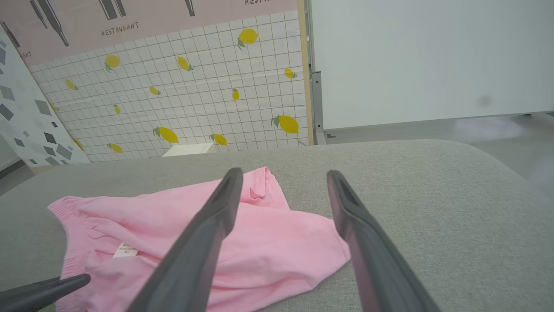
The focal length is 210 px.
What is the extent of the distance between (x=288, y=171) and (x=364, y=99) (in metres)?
0.770

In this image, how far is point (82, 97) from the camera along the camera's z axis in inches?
38.11

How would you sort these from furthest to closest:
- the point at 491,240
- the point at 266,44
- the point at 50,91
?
the point at 50,91, the point at 266,44, the point at 491,240

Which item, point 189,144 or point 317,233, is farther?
point 189,144

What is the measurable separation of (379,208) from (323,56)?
2.601 feet

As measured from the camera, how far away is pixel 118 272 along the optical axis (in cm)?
20.8

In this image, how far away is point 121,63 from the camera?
86.1 cm

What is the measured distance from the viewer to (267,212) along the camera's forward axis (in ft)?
0.806

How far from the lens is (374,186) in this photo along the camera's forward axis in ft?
0.977

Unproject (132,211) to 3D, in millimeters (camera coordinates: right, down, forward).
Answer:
(-185, 72, 270)

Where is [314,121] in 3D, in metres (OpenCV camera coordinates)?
(0.170, -0.156, 1.000)

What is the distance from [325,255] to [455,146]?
0.342 metres

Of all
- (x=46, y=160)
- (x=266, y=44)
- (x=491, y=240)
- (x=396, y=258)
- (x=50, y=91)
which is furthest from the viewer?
(x=46, y=160)

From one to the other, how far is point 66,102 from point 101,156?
0.314 meters

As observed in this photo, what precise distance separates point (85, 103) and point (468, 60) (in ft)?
5.553

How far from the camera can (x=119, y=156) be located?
1138mm

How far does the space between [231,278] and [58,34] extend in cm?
121.6

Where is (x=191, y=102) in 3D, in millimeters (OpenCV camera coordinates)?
(-368, -224, 919)

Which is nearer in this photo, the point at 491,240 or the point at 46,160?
the point at 491,240

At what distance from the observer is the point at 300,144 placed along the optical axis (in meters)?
0.950

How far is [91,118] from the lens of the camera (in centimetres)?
102.4

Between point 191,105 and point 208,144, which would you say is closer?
point 191,105

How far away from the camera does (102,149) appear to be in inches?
44.54
